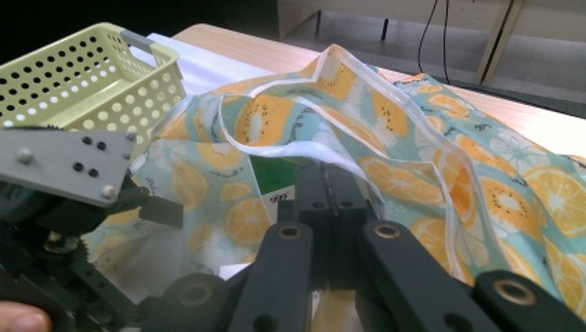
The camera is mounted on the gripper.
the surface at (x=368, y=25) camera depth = 1855 mm.
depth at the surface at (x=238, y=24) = 1351 mm.
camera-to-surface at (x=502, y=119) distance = 330 mm.
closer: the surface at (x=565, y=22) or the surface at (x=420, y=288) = The surface at (x=420, y=288).
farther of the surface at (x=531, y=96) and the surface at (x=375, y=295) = The surface at (x=531, y=96).
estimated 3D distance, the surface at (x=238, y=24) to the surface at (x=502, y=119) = 1271 mm.
